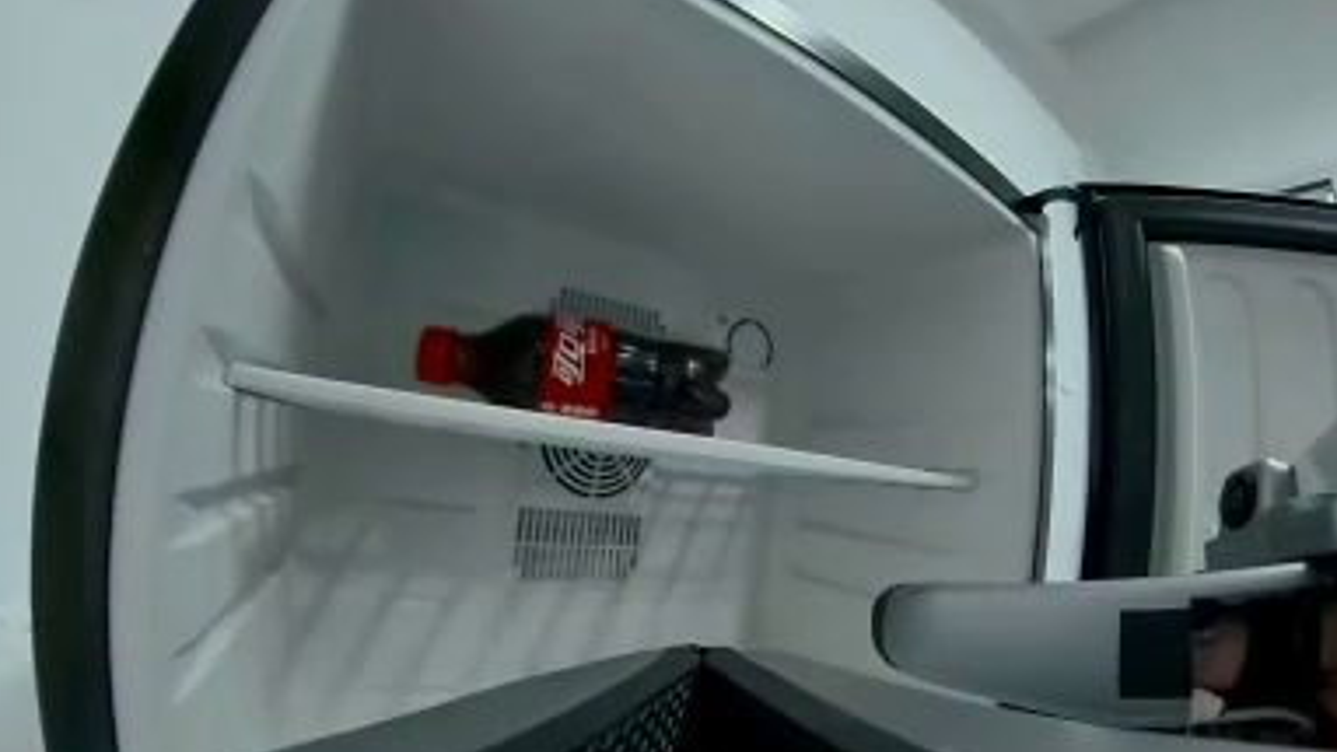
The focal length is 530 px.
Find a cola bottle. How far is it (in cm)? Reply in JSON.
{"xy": [540, 358], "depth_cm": 24.0}
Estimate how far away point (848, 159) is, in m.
0.247
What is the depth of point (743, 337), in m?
0.428
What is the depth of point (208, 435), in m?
0.109
